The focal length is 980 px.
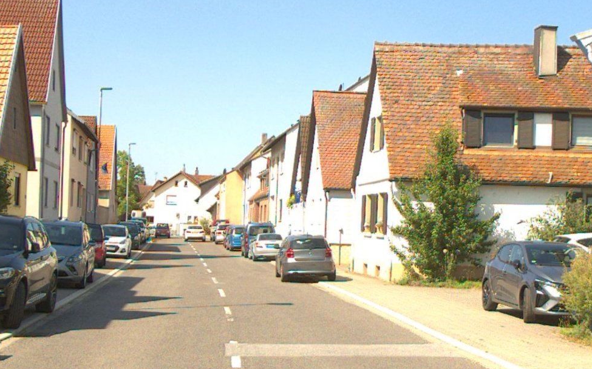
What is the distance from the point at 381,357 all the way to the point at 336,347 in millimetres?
1354

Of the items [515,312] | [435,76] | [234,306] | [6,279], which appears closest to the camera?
[6,279]

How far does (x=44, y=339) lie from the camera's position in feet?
47.1

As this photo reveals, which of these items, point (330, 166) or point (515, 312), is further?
point (330, 166)

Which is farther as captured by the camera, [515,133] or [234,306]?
[515,133]

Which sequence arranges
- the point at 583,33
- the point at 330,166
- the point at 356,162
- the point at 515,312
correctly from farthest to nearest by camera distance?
the point at 330,166, the point at 356,162, the point at 583,33, the point at 515,312

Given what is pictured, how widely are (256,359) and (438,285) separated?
16995mm

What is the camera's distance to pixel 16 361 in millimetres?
11952

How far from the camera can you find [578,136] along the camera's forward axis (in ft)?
102

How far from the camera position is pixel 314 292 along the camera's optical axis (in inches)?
1003

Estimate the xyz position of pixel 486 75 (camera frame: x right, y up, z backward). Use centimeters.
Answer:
(636, 348, -3282)

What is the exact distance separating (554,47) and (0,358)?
24751 mm

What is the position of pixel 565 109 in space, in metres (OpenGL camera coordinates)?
(8.47, 2.25, -30.77)

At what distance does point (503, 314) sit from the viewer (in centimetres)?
1898

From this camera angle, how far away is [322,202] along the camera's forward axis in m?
46.9

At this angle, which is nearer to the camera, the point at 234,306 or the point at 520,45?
the point at 234,306

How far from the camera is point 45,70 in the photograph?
45589 mm

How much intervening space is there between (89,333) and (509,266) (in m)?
8.33

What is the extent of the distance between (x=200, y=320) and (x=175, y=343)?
11.4ft

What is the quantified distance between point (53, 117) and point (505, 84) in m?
24.8

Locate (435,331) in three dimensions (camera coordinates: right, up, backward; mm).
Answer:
(2248, -2258, -15593)

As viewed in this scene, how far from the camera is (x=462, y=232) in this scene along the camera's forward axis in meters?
29.2

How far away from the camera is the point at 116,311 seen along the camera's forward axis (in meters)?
19.3
